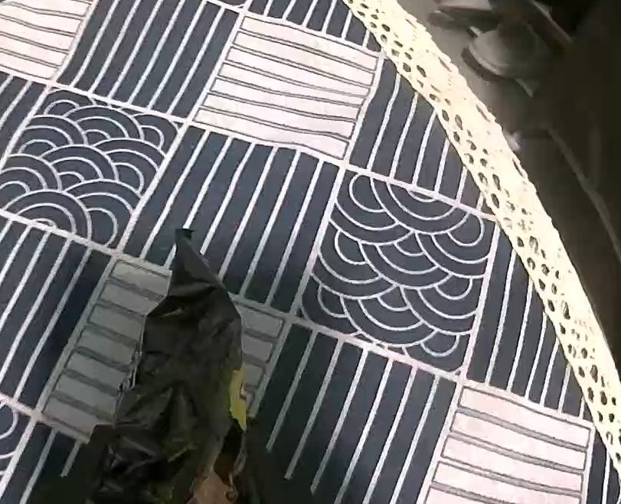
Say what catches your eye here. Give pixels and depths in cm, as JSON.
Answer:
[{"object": "black snack bag", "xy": [182, 381], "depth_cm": 9.7}]

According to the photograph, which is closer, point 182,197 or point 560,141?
point 182,197

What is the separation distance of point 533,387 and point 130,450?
162mm

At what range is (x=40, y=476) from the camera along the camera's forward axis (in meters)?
0.136

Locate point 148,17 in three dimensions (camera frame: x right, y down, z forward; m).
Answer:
(-0.073, -0.123, 0.211)

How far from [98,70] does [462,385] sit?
218 mm

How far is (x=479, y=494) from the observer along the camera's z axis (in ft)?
0.526

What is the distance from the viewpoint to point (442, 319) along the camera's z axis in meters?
0.186

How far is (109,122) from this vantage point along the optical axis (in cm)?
19.9

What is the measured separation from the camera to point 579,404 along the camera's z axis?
0.573 feet

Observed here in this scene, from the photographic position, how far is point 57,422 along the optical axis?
0.146 m

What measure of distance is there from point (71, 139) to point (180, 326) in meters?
0.132

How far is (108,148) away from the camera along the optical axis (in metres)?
0.194

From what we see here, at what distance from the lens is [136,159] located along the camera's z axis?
7.68 inches

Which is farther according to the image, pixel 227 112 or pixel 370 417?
pixel 227 112

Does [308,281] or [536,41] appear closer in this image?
[308,281]

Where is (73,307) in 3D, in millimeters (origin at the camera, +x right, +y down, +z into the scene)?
(-91, 21, 166)

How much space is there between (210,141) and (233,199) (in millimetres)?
31
